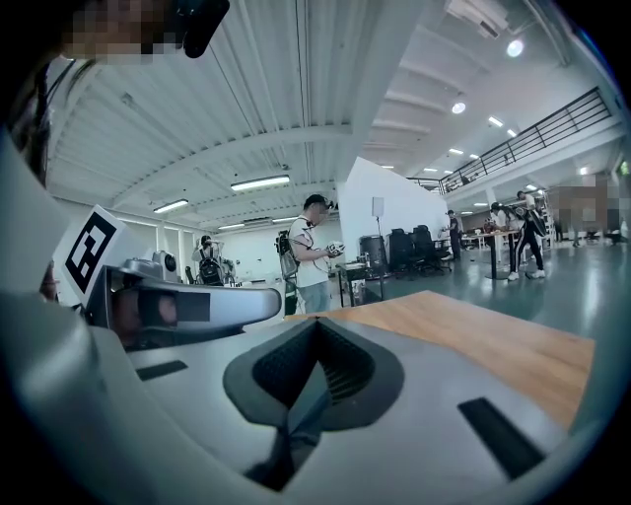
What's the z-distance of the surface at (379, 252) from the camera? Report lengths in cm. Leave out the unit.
339.0

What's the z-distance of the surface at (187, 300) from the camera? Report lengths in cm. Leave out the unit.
7.8

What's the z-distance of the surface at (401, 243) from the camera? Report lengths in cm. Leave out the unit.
335.5

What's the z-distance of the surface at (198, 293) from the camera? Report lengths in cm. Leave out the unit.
8.4

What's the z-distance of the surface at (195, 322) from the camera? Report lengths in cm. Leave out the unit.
7.7

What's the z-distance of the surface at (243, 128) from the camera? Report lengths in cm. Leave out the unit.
163.8

